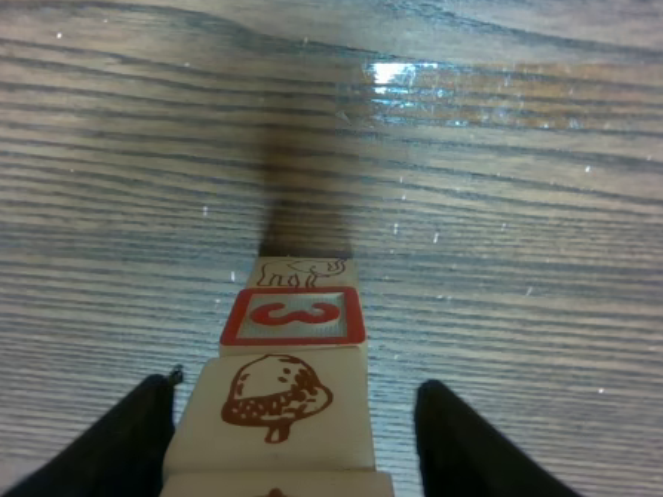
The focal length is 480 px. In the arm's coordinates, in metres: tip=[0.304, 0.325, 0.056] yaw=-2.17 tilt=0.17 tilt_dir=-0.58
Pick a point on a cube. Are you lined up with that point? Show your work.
Cube: pixel (276, 417)
Going straight down, the gripper lands at: (308, 287)
Offset right in the image ≈ -0.005 m
Offset up in the image ≈ 0.011 m (measured in the arm's xy plane; from this camera angle, the point appears below the landing spot)
Image right, in the arm's axes = (cos(yaw), sin(yaw)) = (cos(-2.17), sin(-2.17)) = (-0.564, -0.826)
Image up, in the arm's axes = (-sin(yaw), cos(yaw)) = (0.826, -0.564)
Move = offset right × image right + offset up × image up = -0.005 × (-0.564, -0.826) + 0.011 × (0.826, -0.564) = (0.012, -0.002) m
New position = tip + move = (0.304, 0.325) + (0.012, -0.002) = (0.316, 0.323) m
Length of the move = √(0.012² + (-0.002)²) = 0.012 m
Lined up (within 0.02 m)? 0.012 < 0.02, so yes
